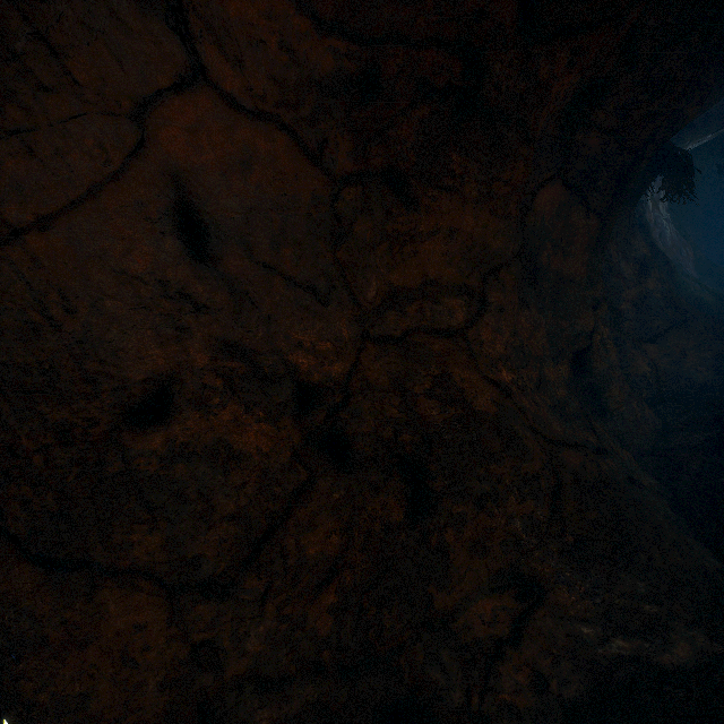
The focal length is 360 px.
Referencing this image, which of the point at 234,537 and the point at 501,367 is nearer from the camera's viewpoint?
the point at 234,537

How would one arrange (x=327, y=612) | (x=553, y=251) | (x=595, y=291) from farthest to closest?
(x=595, y=291), (x=553, y=251), (x=327, y=612)

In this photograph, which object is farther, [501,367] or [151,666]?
[501,367]

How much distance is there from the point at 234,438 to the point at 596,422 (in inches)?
191

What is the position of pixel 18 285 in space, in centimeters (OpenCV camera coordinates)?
(-160, -36, 169)

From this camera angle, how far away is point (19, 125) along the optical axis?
154 centimetres

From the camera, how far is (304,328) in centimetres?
284

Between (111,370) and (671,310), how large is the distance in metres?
9.68

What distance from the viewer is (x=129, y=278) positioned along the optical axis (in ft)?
6.43

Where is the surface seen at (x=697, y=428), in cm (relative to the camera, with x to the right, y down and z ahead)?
(488, 96, 527)

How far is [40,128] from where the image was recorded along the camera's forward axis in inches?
62.4

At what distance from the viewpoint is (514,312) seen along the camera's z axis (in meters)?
4.18

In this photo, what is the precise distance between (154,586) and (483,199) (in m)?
3.74

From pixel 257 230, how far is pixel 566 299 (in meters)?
4.61

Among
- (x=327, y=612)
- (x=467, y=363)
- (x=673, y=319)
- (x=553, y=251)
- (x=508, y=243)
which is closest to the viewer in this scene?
(x=327, y=612)

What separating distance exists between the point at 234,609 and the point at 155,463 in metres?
0.90

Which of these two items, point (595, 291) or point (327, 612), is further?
point (595, 291)

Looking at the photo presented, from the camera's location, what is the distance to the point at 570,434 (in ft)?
13.8

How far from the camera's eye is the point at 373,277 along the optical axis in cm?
322

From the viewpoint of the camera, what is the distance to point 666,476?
4664mm

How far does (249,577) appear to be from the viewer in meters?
2.04

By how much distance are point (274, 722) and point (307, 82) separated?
12.1 ft

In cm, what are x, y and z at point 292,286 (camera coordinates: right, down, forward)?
(-52, -57, 273)
